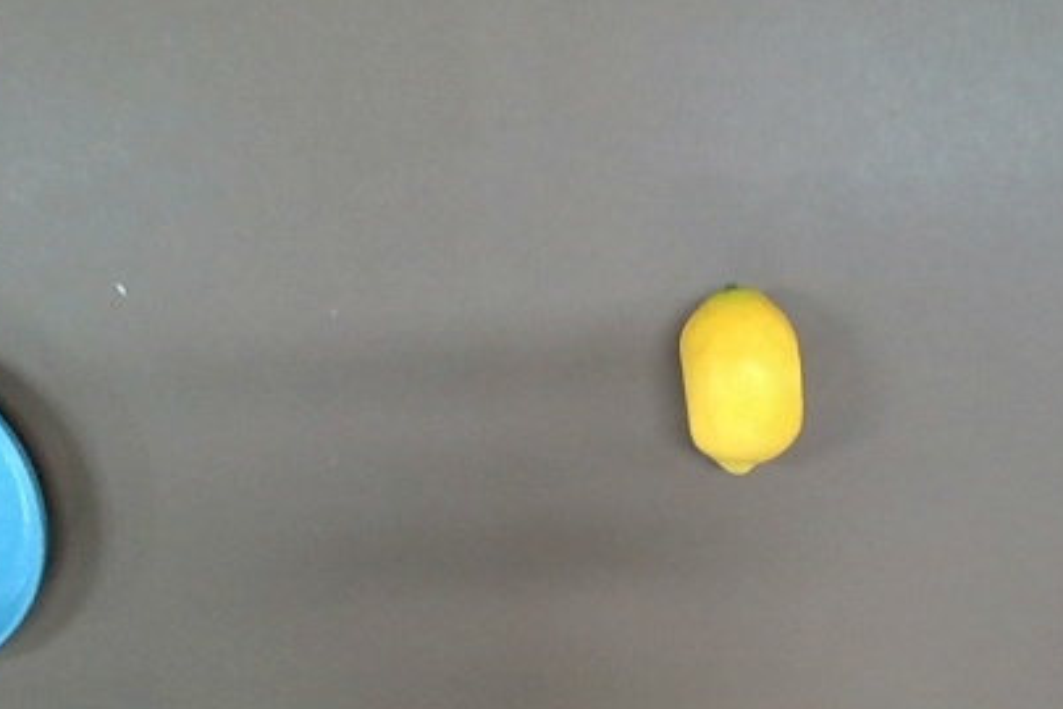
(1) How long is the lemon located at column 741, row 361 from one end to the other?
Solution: ~0.087 m
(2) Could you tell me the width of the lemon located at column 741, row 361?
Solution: ~0.054 m
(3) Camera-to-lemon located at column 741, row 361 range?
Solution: ~0.475 m
